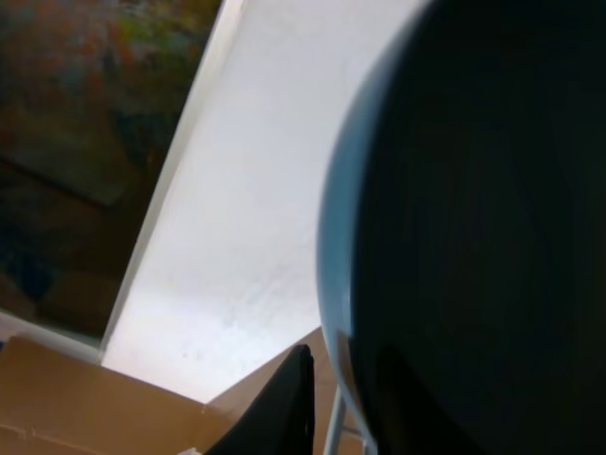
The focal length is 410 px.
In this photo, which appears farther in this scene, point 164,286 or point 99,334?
point 99,334

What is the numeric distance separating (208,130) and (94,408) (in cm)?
108.6

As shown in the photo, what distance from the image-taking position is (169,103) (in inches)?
75.78

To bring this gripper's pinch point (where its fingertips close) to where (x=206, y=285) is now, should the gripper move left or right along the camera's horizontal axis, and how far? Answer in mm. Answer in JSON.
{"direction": "left", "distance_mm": 186}

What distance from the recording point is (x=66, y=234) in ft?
4.700

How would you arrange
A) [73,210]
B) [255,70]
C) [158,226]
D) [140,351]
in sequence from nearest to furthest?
[255,70] → [158,226] → [140,351] → [73,210]

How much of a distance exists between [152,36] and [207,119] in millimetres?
1881

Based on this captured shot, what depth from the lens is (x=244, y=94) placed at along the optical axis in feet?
1.492

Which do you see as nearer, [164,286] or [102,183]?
[164,286]

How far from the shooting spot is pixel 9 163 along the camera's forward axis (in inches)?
57.11

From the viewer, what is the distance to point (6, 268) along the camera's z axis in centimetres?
130.3

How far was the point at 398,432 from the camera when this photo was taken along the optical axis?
0.064 meters

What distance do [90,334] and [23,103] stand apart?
906 mm

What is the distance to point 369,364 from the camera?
87mm

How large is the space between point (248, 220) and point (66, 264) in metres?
1.041

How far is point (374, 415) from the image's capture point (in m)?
0.082

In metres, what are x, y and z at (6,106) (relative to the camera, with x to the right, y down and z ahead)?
(-1.052, -0.431, 1.534)

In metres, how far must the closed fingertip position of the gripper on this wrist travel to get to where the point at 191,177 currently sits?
0.514

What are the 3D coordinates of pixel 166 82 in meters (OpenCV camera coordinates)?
(-0.638, -0.679, 1.968)

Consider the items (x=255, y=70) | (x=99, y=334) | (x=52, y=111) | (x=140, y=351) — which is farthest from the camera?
(x=52, y=111)

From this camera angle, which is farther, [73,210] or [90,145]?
[90,145]

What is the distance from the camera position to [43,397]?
1191mm

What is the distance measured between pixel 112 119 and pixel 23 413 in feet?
3.626

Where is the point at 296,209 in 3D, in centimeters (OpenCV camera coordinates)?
(-0.8, -2.5, 57.1)

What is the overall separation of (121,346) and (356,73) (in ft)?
3.367

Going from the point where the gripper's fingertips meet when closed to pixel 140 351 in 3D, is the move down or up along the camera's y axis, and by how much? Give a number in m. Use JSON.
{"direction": "down", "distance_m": 0.299}

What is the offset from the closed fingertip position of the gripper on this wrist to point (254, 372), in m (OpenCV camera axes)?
(-0.128, 0.333, 0.959)
